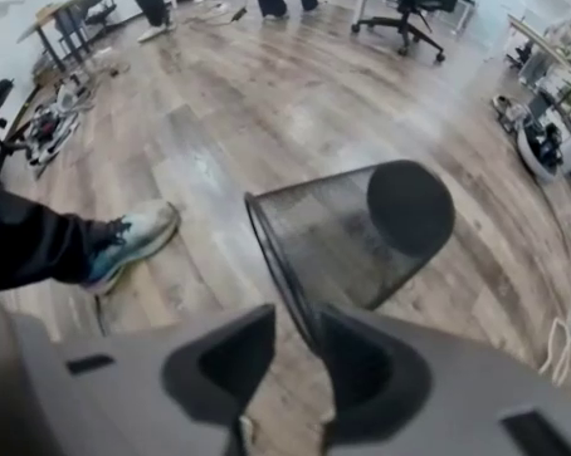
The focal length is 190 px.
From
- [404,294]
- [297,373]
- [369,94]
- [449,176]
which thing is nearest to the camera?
[297,373]

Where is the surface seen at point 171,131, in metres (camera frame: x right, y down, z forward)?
(-0.368, -0.302, 0.513)

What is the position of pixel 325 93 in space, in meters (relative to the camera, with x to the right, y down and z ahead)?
(0.138, -0.482, 0.573)

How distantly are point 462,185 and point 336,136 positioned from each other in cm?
42.8

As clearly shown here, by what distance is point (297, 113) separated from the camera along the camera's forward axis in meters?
0.530

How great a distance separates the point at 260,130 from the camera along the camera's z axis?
50.4 centimetres

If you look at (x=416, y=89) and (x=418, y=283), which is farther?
(x=416, y=89)

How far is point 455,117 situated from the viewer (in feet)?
1.840

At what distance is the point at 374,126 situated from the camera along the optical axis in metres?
0.514

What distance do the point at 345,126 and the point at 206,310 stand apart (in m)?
0.601

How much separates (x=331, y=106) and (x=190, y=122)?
18.40 inches

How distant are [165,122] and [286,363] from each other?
76.2 cm

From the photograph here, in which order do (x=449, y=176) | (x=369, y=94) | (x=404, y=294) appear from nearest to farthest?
(x=404, y=294) → (x=449, y=176) → (x=369, y=94)

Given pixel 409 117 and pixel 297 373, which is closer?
pixel 297 373

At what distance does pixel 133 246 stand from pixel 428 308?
63.3 centimetres

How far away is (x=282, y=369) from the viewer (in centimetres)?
30.6

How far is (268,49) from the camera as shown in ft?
2.373

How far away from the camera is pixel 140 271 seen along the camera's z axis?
36.5cm

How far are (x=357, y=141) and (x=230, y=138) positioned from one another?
36.5 centimetres

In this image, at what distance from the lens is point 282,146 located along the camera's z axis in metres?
0.480

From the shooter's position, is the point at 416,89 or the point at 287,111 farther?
the point at 416,89

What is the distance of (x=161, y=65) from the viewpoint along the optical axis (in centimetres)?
71.3

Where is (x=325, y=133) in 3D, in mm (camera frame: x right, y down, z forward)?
(113, -272, 498)
